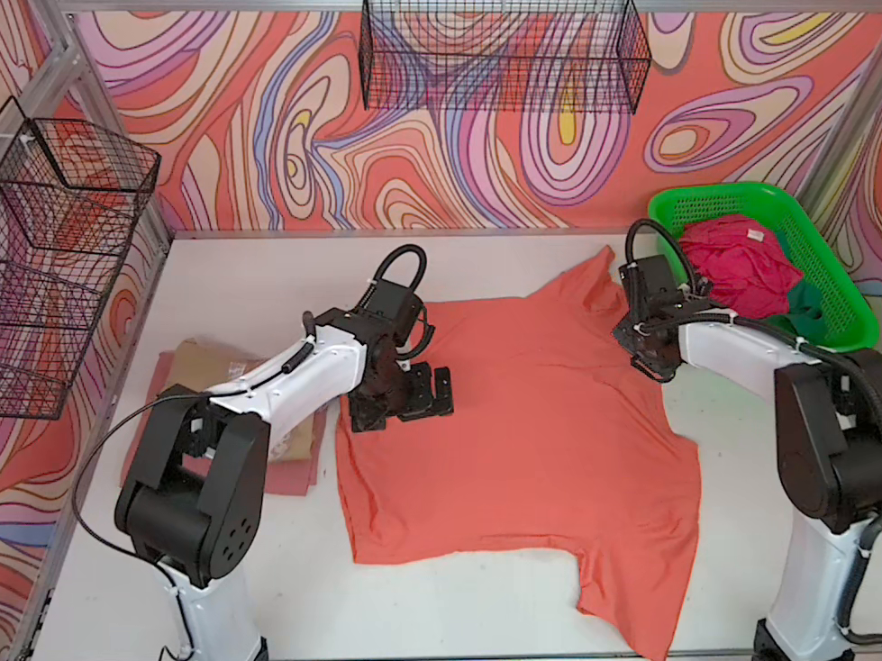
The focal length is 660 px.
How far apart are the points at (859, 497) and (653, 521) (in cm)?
37.1
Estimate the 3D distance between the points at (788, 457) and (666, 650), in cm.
35.9
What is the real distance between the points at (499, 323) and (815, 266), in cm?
53.9
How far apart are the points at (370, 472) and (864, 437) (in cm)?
60.0
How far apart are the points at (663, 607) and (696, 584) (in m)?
0.056
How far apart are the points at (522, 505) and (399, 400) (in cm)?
23.9
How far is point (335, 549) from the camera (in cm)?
86.2
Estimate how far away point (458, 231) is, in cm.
128.8
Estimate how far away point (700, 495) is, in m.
0.912
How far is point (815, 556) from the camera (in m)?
0.583
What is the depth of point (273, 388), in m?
0.555
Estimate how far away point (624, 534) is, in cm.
87.6
